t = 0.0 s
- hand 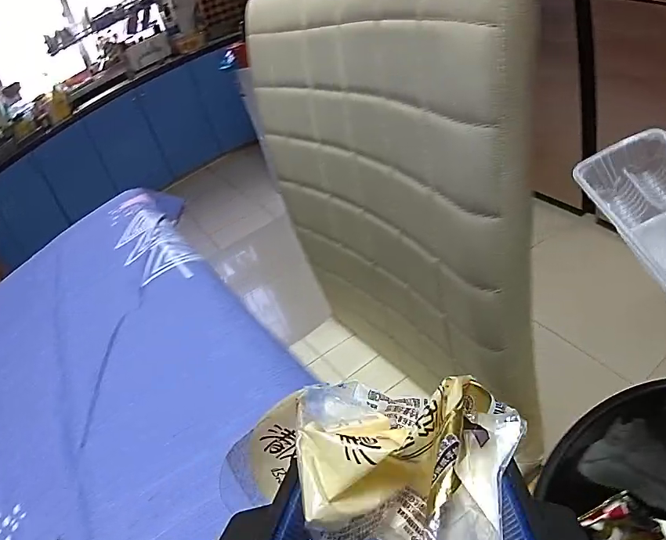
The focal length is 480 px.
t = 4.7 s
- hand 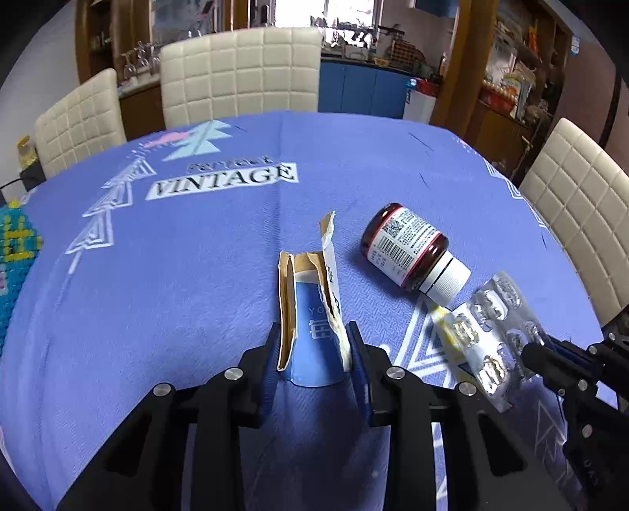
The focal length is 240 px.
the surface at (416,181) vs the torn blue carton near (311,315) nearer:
the torn blue carton near (311,315)
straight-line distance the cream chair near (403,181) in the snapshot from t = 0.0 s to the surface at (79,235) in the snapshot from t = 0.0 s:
434mm
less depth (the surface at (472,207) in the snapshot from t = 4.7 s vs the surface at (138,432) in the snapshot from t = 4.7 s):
the surface at (138,432) in the snapshot from t = 4.7 s
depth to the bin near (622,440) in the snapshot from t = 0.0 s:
268mm
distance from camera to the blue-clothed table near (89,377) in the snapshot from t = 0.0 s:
321mm
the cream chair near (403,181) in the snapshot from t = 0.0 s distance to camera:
398mm
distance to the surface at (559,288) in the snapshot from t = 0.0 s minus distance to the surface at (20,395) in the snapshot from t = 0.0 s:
970mm
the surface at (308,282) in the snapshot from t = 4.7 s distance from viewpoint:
122mm
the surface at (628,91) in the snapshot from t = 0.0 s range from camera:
1122mm
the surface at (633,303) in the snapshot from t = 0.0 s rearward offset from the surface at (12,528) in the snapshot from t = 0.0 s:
946mm
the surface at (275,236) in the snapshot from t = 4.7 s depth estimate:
182mm
